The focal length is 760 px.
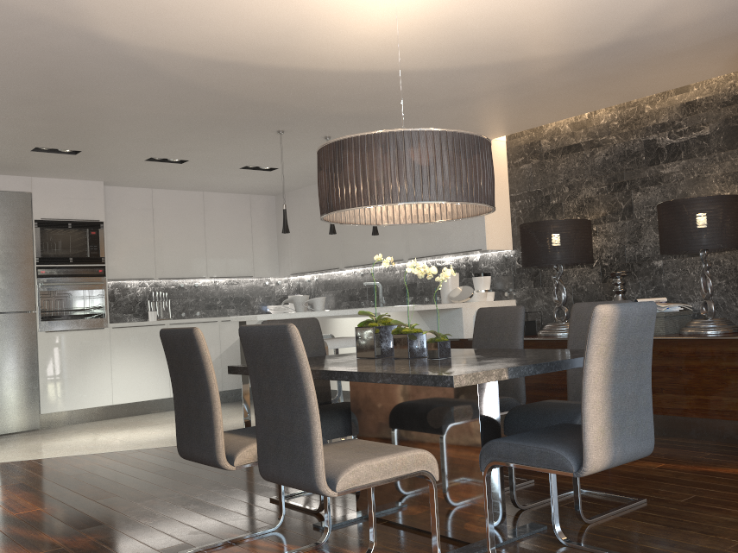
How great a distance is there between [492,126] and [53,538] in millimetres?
4505

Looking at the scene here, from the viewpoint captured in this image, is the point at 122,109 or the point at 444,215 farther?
the point at 122,109

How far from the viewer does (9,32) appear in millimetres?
4024

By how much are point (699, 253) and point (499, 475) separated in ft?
9.70

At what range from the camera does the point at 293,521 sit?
145 inches

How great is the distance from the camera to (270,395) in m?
2.63

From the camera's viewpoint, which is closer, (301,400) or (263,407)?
(301,400)

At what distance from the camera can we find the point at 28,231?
7.84 metres

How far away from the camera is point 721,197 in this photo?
4887mm

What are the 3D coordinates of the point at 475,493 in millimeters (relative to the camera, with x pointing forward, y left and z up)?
(3057, -430, -883)

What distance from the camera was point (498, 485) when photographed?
3.07 m

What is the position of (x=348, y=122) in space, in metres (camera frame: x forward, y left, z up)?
(6.15, 0.16, 1.24)

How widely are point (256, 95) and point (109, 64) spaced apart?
1037mm

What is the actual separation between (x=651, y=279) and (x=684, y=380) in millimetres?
1183

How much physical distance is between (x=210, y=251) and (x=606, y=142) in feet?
16.3

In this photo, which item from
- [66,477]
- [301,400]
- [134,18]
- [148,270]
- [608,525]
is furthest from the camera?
[148,270]

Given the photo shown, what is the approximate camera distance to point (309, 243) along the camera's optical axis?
362 inches

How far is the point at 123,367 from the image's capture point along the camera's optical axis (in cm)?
827

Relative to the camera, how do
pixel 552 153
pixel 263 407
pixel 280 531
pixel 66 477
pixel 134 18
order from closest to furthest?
pixel 263 407
pixel 280 531
pixel 134 18
pixel 66 477
pixel 552 153

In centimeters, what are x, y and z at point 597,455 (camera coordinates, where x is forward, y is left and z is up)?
(245, -75, -59)

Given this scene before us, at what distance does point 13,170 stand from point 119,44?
3.85 m

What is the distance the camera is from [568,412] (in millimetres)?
3311
